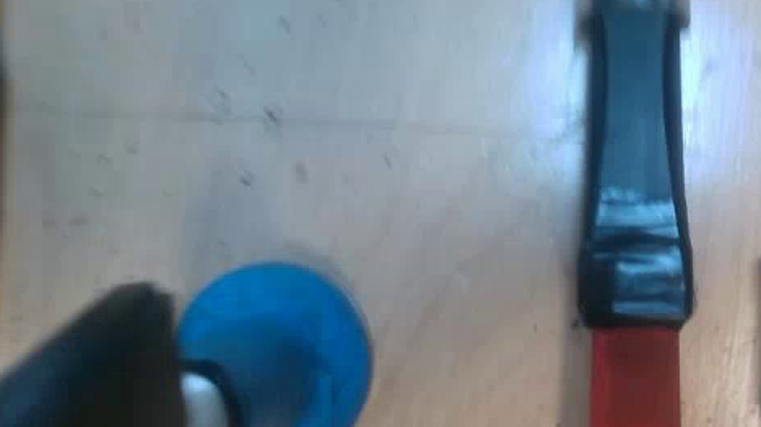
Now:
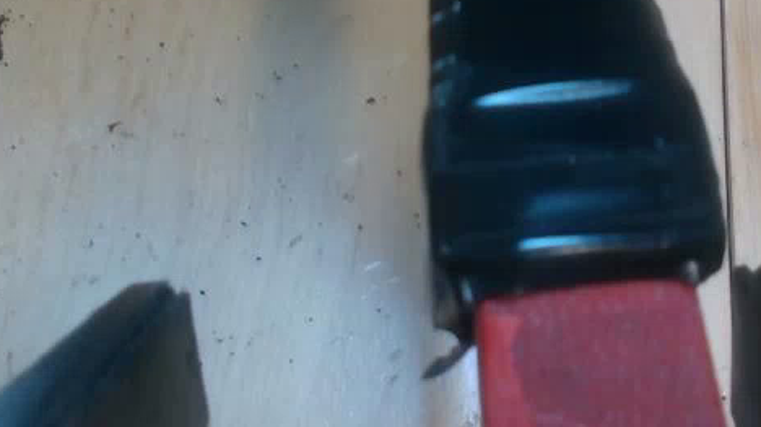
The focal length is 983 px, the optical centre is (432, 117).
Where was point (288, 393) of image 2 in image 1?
[419, 52]
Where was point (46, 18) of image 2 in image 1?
out of view
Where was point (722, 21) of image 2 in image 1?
out of view
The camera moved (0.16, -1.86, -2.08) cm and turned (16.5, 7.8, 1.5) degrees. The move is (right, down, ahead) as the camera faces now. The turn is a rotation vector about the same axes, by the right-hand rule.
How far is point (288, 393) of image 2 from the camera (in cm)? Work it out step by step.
Same point in image 1: (419, 52)
Lens distortion: small
With the camera's turn undone = (419, 52) rotated by (-16.5, -7.8, -1.5) degrees = (283, 342)
Disparity in y = 342 - 393 = -51 px
Pixels from centre = 342 - 117 = 225 px
Depth = (focal length * move down - pixels from centre * move ahead) / disparity = (983 * (-1.86) - 225 * (-2.08)) / (-51) = (-1828.38 - (-468)) / (-51) = -1360.38 / (-51) = 26.7 cm
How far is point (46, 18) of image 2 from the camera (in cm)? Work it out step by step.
Same point in image 1: out of view, so can't triangulate
Depth ~ 31.0 cm
